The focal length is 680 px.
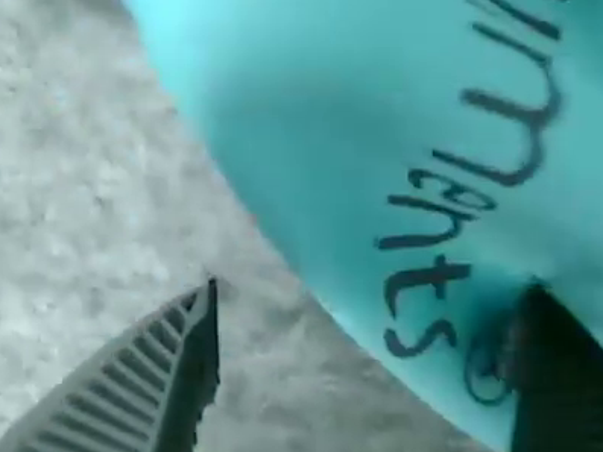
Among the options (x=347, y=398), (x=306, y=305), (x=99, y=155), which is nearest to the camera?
(x=99, y=155)

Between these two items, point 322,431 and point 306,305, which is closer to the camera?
point 306,305

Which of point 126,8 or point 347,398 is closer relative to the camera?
point 126,8

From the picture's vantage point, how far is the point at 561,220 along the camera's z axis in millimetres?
120

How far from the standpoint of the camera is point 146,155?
4.97 inches

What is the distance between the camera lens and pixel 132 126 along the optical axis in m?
0.12

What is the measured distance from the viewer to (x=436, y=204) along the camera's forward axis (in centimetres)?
12.4

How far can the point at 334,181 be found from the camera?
12.3 centimetres

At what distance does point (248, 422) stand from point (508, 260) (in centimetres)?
8.7

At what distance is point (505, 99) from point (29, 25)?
79mm

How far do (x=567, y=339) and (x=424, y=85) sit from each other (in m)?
0.05

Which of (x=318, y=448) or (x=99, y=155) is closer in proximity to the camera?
(x=99, y=155)

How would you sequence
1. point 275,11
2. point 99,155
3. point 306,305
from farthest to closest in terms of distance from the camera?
point 306,305 → point 99,155 → point 275,11

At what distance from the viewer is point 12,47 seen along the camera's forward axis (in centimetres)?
11.2

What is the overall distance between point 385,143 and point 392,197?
12 mm

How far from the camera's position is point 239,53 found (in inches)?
4.30

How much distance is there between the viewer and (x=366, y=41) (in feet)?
0.36

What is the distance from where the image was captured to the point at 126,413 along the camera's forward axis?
93mm

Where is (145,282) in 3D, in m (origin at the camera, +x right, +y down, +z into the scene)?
(-0.034, 0.012, 0.148)

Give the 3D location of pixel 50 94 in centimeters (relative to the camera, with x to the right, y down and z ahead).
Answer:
(-4.4, -2.3, 11.8)

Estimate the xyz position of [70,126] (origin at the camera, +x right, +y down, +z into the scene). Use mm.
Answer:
(-42, -18, 122)

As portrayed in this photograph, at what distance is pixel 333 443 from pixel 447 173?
3.71 inches

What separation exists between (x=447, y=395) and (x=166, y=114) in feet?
0.26
